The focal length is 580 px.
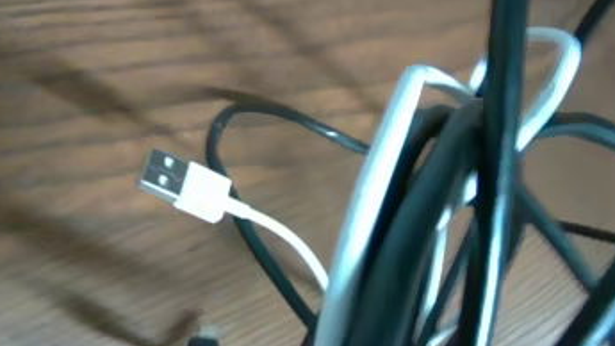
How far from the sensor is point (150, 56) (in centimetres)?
24.3

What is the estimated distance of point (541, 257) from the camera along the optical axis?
0.368 meters

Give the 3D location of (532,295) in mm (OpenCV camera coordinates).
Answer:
(135, 74, 355)

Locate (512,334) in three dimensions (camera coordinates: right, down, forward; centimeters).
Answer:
(11.9, 9.4, 33.9)

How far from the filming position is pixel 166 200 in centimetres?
23.4

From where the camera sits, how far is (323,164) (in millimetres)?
284

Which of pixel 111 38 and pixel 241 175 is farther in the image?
pixel 241 175

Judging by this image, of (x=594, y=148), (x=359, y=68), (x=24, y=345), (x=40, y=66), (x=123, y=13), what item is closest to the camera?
(x=24, y=345)

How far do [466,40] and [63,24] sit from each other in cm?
23.9

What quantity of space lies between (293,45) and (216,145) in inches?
2.72

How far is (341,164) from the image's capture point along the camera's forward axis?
290 mm

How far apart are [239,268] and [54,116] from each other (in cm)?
9.7

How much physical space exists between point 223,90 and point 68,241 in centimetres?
9.6

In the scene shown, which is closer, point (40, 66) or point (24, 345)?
point (24, 345)

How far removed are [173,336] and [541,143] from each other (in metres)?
0.276

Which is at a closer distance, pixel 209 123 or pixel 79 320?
pixel 79 320

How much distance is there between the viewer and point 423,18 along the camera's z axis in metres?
0.345

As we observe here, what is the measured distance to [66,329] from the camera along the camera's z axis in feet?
0.666

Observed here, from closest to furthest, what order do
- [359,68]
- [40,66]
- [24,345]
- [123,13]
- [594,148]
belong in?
[24,345], [40,66], [123,13], [359,68], [594,148]

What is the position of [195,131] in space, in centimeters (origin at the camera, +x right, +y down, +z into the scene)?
(-4.9, -1.8, 24.9)

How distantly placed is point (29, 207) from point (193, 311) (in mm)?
75

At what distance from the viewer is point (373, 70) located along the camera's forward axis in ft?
1.034

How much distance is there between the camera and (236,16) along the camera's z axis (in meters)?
0.272
